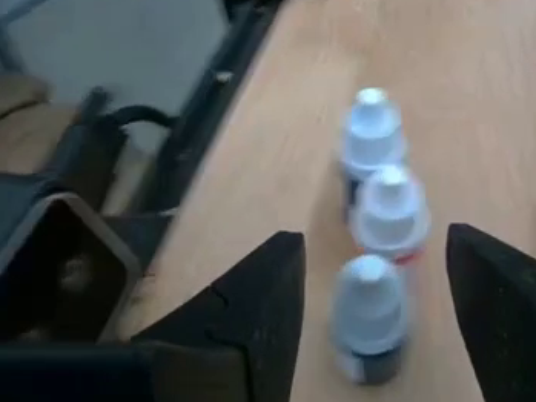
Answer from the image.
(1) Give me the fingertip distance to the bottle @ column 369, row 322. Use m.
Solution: 0.017
